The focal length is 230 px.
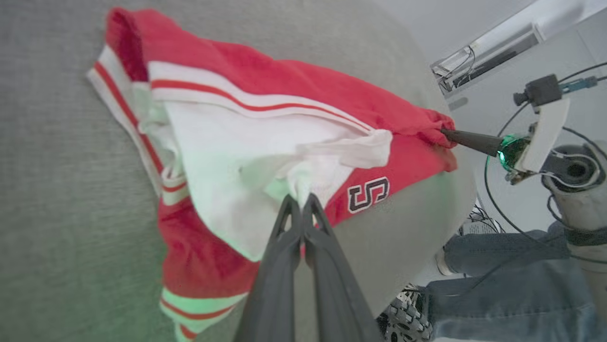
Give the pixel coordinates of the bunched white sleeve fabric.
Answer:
[265, 156]

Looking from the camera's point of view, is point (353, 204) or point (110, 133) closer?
point (110, 133)

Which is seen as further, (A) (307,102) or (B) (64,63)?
(A) (307,102)

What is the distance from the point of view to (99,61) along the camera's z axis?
4.83 inches

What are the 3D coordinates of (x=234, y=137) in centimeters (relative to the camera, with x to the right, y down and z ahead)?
(-4.1, -1.6, 14.2)

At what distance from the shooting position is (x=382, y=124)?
27.3cm

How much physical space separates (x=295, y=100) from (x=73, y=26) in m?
0.140

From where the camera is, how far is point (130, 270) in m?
0.110

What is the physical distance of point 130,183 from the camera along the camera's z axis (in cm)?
11.8

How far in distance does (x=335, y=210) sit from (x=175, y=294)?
0.127m

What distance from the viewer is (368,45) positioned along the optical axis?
34.6 centimetres

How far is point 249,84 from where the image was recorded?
165mm

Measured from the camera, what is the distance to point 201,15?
0.577ft

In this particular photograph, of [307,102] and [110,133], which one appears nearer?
[110,133]

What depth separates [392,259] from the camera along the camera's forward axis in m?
0.233

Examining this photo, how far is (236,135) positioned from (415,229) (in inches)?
9.34

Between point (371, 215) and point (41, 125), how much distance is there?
0.789 ft

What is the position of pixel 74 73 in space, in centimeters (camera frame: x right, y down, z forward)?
(-11.8, -4.7, 11.7)
